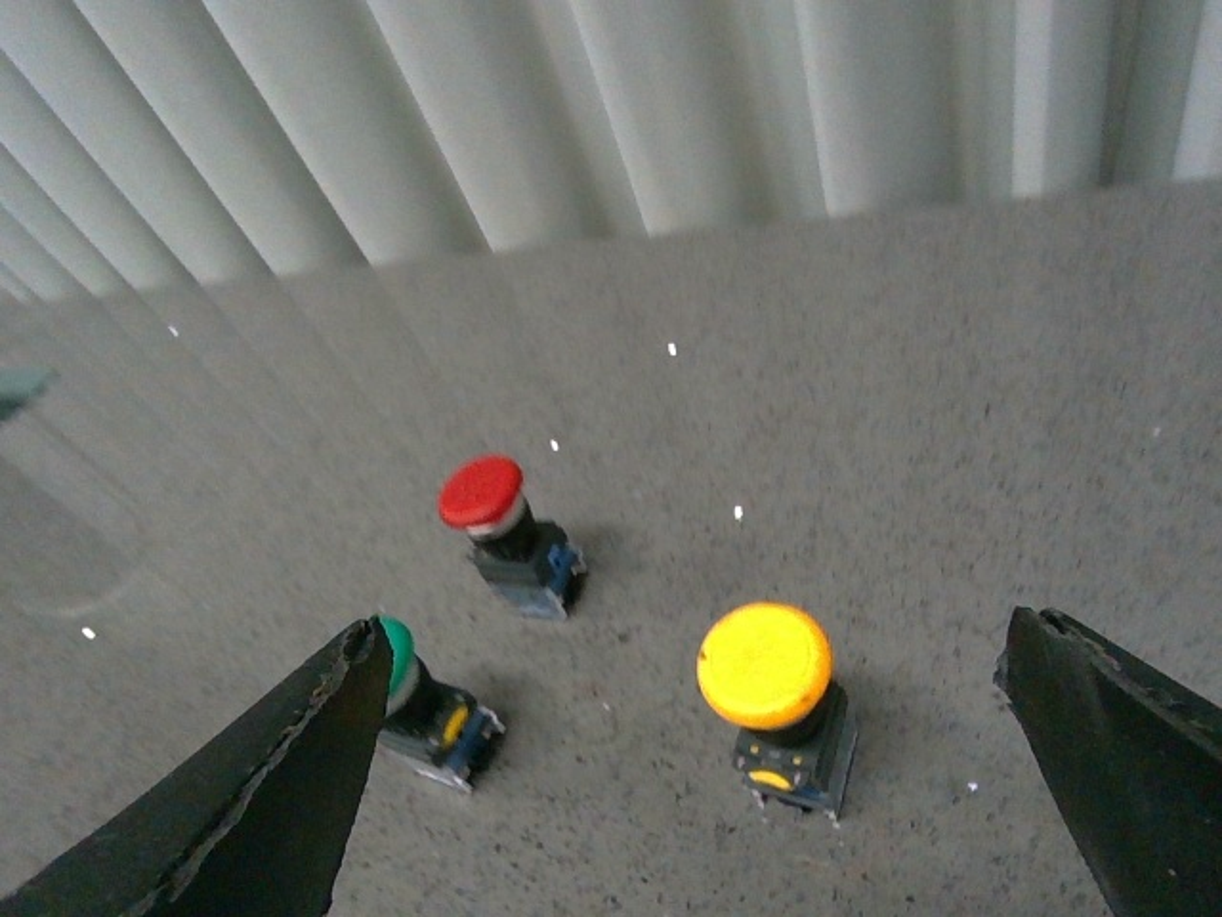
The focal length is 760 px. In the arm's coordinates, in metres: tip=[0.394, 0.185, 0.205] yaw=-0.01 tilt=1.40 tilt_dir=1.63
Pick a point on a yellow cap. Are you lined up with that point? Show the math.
Yellow cap: at (766, 658)
Going straight down, the gripper lands: below the picture
Error right in the picture ~ -0.002 m
Error up in the picture ~ 0.068 m
Picture right, in the arm's axes = (cos(yaw), sin(yaw)) = (cos(-0.01), sin(-0.01)) = (1.000, -0.010)
Picture up, in the arm's axes = (-sin(yaw), cos(yaw)) = (0.010, 1.000)
Move = error right * picture right + error up * picture up = -0.002 * (1.000, -0.010) + 0.068 * (0.010, 1.000) = (-0.001, 0.068) m
New position = tip + move = (0.394, 0.185) + (-0.001, 0.068) = (0.393, 0.253) m
Distance to move = sqrt((-0.001)**2 + 0.068**2) = 0.068 m
Lined up (within 0.02 m)? 0.068 >= 0.02, so no
